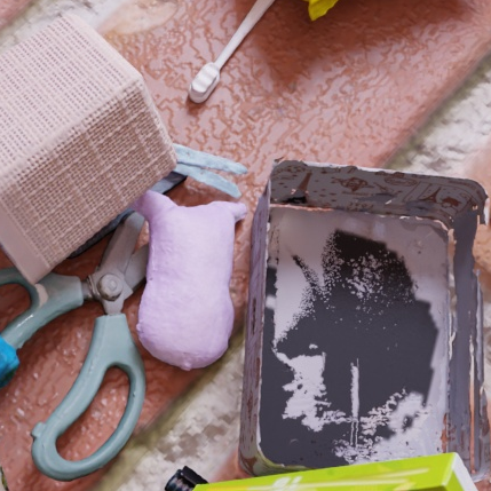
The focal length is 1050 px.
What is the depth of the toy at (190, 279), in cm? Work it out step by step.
Edges: (207, 203), (187, 370)
True size ≈ 10.0 cm
Apparent size = √((207 - 187)² + (370 - 203)²) = 168 px
Distance = focal length · true size / apparent size = 1050 · 10.0 / 168 = 62.5 cm
